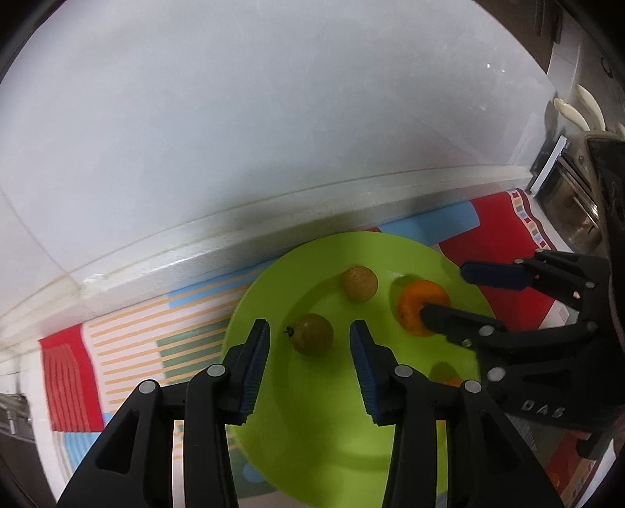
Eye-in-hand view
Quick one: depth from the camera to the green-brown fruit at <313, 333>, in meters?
0.143

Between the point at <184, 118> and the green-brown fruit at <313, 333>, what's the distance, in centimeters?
14.3

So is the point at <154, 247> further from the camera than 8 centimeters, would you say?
Yes.

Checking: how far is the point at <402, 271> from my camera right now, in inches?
7.5

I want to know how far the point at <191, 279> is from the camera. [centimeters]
16.7

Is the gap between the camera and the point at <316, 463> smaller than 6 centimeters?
No.

